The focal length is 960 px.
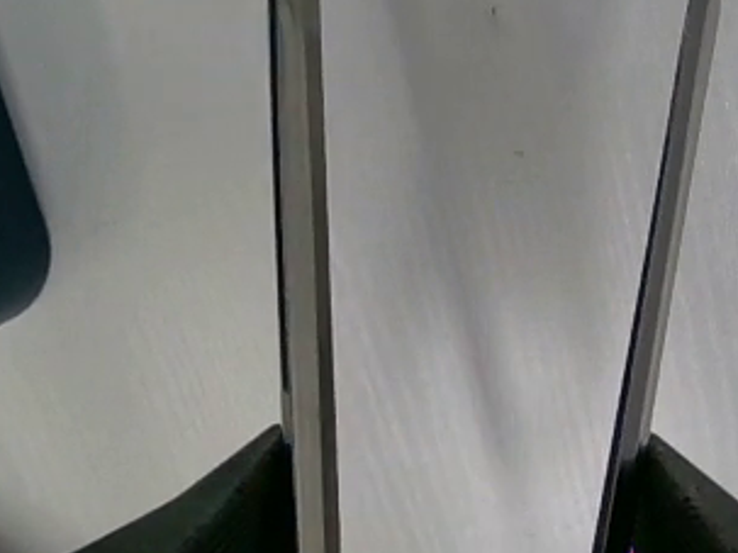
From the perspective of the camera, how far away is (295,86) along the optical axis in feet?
0.70

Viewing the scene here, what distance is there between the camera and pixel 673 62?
0.19 metres

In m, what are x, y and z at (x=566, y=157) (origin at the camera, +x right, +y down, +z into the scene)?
(0.043, -0.026, 0.204)

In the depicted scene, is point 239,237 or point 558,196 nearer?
point 558,196

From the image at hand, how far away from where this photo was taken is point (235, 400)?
0.24m

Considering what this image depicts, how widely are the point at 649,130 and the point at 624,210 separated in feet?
0.06

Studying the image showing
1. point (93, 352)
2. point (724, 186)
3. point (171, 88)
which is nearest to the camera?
point (724, 186)

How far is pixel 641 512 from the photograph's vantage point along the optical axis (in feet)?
0.44

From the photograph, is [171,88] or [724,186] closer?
[724,186]

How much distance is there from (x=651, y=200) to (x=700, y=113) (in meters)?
0.02

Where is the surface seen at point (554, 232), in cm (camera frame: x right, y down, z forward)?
(4.1, -1.0, 20.9)

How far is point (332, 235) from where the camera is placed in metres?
0.22

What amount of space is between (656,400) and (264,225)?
0.325ft

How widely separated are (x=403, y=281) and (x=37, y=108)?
0.305 feet

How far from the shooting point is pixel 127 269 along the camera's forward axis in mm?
236

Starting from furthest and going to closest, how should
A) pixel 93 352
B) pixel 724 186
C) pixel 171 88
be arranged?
pixel 93 352
pixel 171 88
pixel 724 186

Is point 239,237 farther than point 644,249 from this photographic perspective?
Yes

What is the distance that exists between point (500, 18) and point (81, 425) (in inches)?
5.75

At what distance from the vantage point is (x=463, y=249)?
21.5cm

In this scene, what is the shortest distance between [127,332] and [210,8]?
80 millimetres

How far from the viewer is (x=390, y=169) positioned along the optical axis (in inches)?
8.43

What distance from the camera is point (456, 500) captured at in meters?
0.23

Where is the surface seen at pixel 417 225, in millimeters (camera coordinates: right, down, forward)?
(11, -11, 216)
